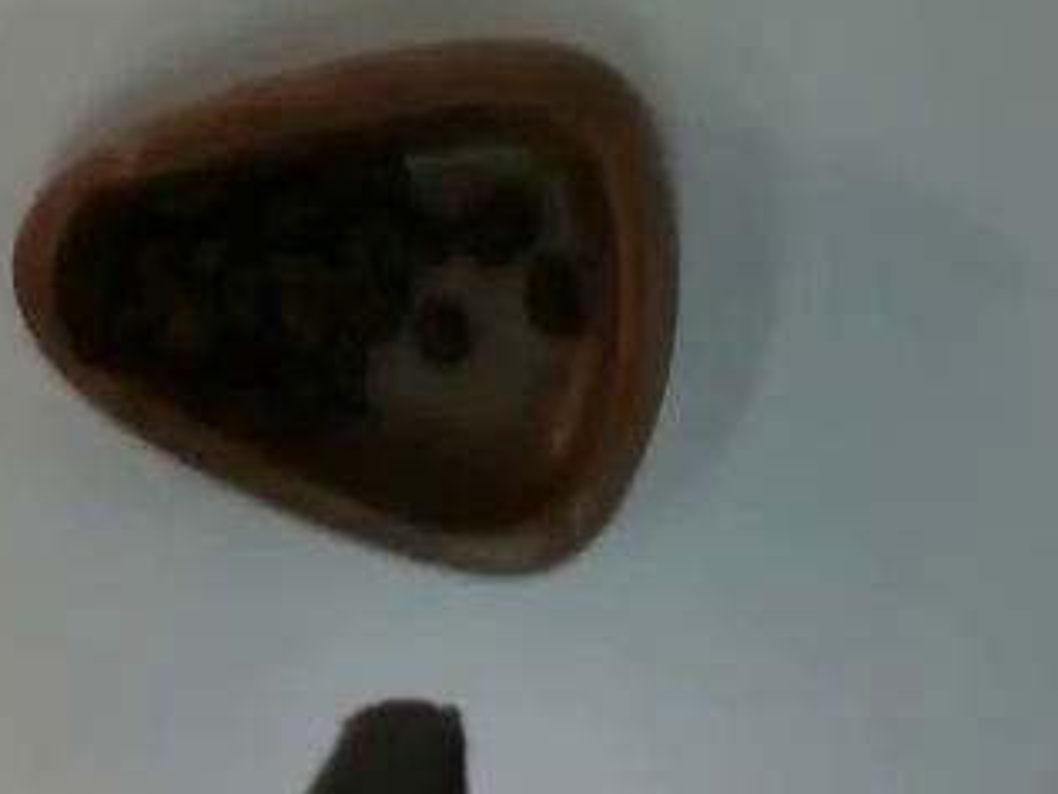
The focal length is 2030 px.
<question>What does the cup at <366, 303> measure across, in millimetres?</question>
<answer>~96 millimetres</answer>
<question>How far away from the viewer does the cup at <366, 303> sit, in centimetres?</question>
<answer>~30.8 centimetres</answer>
